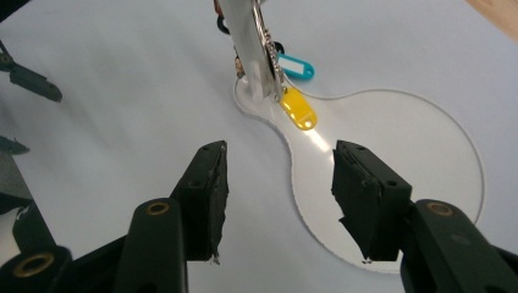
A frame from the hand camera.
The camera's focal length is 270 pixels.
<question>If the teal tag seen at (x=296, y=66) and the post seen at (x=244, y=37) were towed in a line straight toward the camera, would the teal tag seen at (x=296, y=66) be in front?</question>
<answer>no</answer>
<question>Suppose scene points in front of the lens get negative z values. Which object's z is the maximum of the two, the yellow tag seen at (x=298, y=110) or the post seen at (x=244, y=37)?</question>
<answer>the post</answer>
